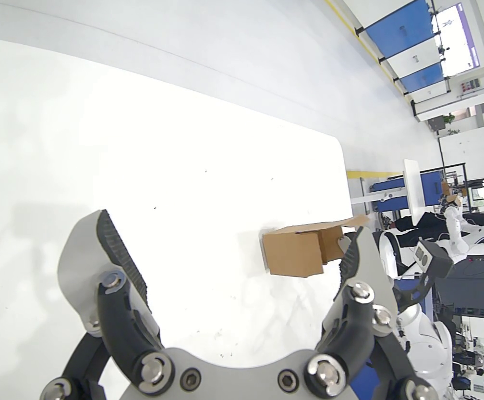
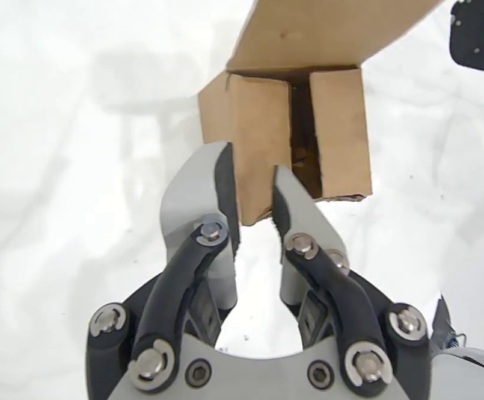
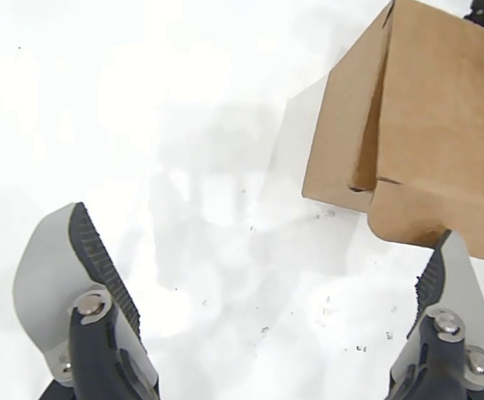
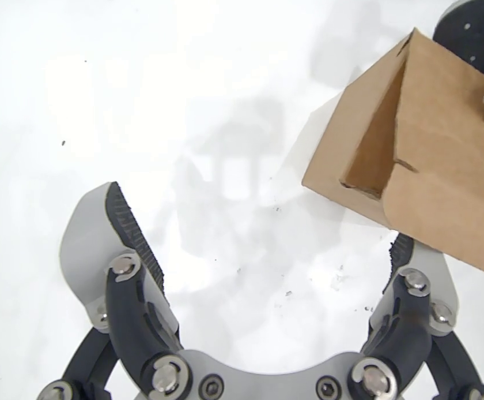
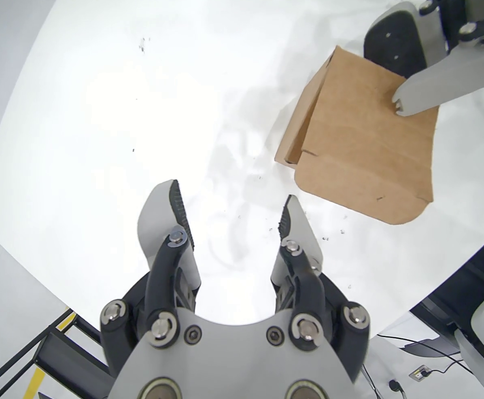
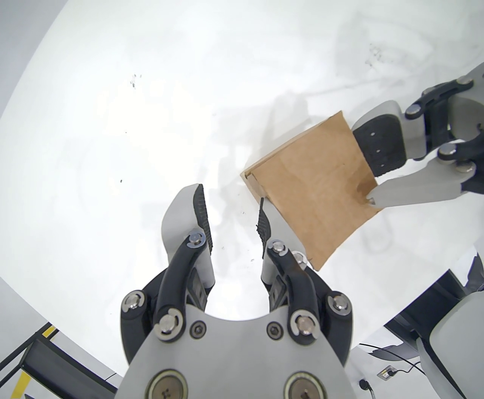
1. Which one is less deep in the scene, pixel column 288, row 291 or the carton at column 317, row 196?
pixel column 288, row 291
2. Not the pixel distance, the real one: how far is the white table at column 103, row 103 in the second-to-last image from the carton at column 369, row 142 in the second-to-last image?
~10.8in
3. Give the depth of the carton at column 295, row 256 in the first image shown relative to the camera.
~15.5in
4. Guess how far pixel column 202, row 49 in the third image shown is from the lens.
~8.1in
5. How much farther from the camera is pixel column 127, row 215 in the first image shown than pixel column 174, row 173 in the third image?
3.2in
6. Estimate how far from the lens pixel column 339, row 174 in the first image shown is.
~30.7in
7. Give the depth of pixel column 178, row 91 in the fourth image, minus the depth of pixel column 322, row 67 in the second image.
2.1in
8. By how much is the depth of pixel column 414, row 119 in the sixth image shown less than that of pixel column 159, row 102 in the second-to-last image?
4.1in
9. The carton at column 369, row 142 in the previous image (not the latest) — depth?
~4.8in
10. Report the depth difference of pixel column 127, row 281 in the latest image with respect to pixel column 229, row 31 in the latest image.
~2.5in
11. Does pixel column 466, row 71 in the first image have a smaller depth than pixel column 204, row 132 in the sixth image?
no
